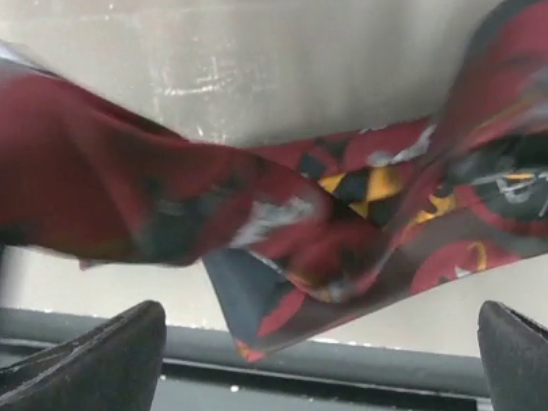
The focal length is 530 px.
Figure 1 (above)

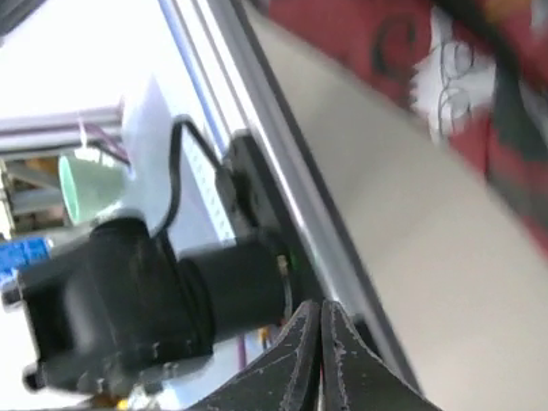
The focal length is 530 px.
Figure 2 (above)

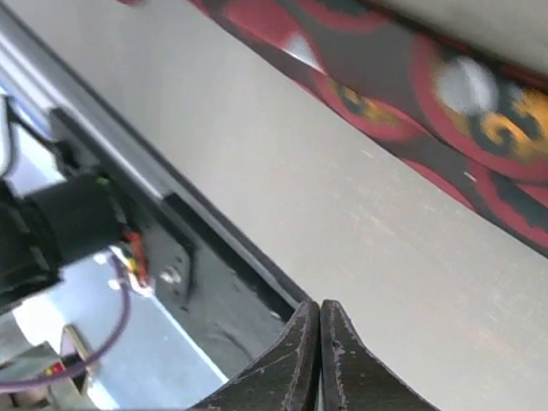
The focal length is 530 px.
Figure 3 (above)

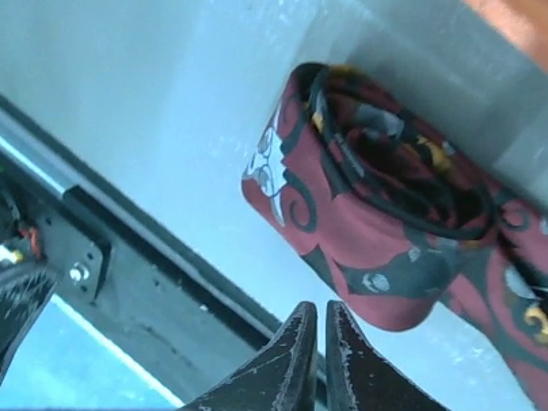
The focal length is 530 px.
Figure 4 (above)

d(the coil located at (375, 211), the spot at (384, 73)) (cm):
7.4
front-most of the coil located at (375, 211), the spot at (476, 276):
coil located at (375, 211)
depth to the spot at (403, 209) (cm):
17.1
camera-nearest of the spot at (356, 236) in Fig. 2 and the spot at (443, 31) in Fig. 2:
spot at (443, 31) in Fig. 2
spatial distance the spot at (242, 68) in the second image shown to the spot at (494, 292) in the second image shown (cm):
23.4
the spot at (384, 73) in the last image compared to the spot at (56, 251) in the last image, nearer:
spot at (384, 73) in the last image
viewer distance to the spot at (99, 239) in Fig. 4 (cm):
38.3
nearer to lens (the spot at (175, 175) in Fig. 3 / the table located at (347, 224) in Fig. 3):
table located at (347, 224) in Fig. 3
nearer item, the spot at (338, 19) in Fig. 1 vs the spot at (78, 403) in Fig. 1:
spot at (78, 403) in Fig. 1
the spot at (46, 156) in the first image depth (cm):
11.7
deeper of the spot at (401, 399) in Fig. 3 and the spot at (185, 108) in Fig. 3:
spot at (185, 108) in Fig. 3
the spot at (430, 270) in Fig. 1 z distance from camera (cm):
25.4
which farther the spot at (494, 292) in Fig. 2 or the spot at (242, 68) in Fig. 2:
spot at (242, 68) in Fig. 2
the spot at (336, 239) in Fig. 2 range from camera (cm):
30.7
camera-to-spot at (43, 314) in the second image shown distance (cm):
28.1
